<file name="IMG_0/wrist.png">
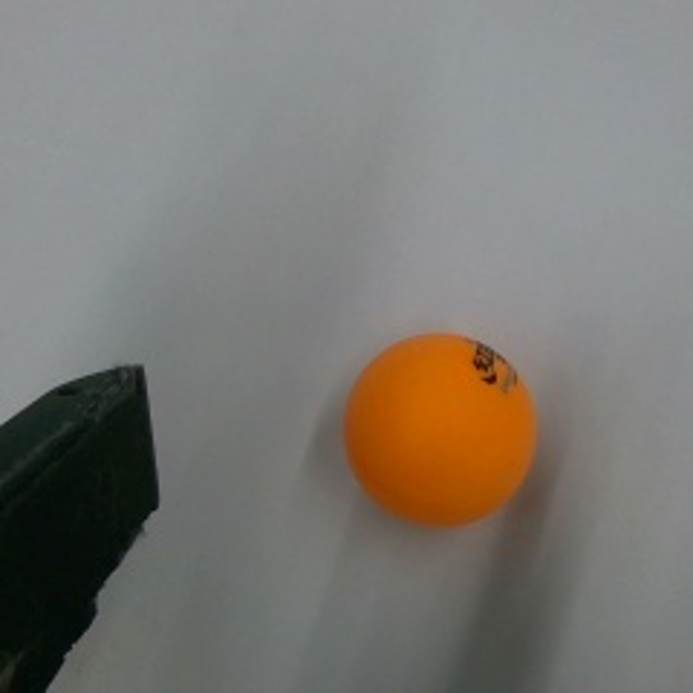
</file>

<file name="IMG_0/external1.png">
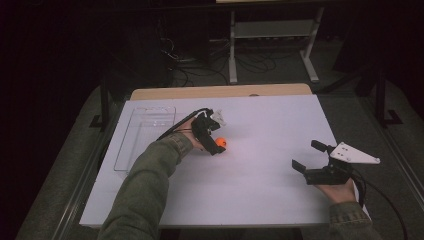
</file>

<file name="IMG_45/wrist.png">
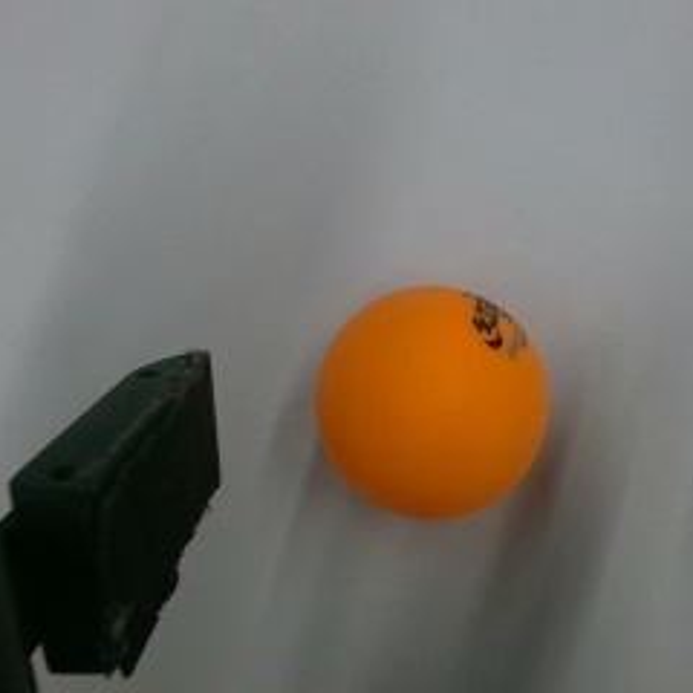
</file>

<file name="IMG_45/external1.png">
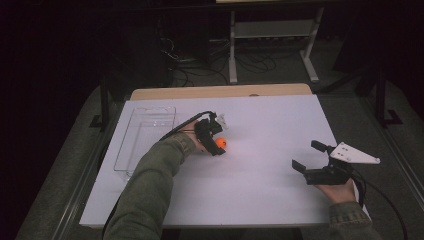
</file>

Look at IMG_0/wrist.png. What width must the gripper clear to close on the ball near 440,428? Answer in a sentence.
A grasp on the ball near 440,428 requires a jaw opening of about 39 millimetres.

